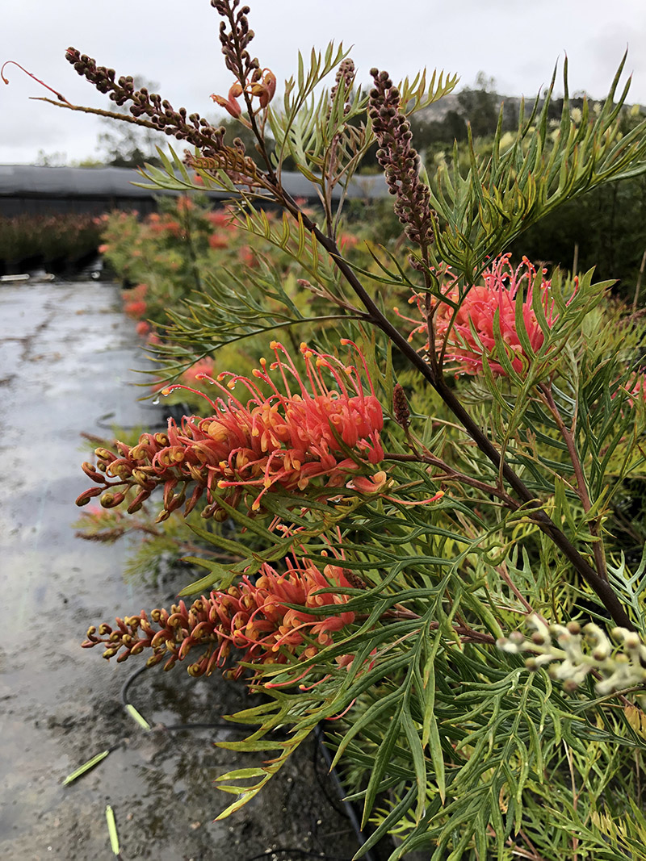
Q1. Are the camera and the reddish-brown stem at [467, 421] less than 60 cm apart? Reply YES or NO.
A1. YES

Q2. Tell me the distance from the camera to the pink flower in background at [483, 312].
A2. approx. 43.6 cm

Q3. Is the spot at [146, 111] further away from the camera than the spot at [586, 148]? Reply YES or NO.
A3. YES

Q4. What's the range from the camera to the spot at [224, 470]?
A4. approx. 34.4 cm

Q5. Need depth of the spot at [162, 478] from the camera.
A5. approx. 34.8 cm

